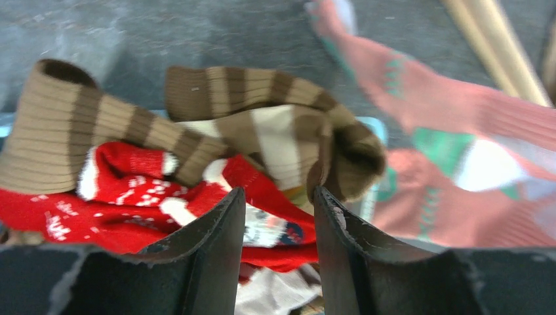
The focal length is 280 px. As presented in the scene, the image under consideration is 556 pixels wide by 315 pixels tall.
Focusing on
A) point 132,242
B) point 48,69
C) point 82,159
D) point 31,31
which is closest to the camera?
point 48,69

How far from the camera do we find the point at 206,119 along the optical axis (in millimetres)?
155

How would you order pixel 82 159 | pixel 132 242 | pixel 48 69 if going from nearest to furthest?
pixel 48 69 < pixel 82 159 < pixel 132 242

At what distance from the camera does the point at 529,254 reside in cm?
3.3

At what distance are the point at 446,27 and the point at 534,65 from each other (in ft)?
0.59

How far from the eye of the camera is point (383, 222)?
11.06 inches

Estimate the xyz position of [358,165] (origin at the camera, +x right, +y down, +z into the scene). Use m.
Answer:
(0.046, 0.004, 0.172)

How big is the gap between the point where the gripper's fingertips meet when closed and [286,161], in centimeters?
4.4

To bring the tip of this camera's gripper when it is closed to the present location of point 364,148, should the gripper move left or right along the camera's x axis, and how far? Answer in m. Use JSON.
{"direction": "right", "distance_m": 0.049}

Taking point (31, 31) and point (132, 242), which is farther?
point (31, 31)

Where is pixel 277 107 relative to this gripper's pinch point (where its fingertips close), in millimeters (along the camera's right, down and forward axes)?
(-1, -47, 8)

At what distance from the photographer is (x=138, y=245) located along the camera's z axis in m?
0.17

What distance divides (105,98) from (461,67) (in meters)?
0.38

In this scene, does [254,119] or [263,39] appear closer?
[254,119]

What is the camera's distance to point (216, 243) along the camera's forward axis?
0.08 meters

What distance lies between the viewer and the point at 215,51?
0.789 feet

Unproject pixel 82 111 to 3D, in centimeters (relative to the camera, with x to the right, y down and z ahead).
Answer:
(-9.7, -2.2, 13.6)

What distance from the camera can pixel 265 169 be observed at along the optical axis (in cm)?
18.9

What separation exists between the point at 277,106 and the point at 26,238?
0.22 meters

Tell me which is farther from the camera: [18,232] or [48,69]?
[18,232]

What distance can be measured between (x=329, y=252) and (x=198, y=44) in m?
0.20

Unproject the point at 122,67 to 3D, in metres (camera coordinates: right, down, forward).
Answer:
(-0.125, -0.071, 0.221)

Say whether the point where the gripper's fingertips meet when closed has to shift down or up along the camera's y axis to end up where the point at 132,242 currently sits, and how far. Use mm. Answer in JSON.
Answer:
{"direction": "down", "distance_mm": 34}

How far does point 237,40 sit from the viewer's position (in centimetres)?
24.4

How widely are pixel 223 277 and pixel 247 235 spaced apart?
79 millimetres

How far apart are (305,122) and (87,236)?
17.7cm

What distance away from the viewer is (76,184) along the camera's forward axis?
16.5 cm
